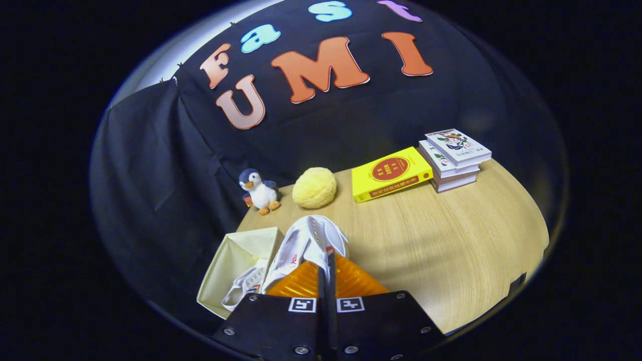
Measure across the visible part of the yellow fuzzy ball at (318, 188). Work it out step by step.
True size ~ 15.3 cm
Edge pixels: (292, 188), (337, 188)
Apparent size = 337 - 292 = 45 px
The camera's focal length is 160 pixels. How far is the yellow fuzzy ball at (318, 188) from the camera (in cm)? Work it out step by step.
Distance from the camera = focal length * true size / apparent size = 160 * 15.3 / 45 = 54.4 cm
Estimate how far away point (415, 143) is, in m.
0.646
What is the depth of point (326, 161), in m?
0.811
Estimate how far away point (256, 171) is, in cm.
64.8
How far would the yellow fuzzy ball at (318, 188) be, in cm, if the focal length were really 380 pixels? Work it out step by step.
Distance from the camera = focal length * true size / apparent size = 380 * 15.3 / 45 = 129.2 cm
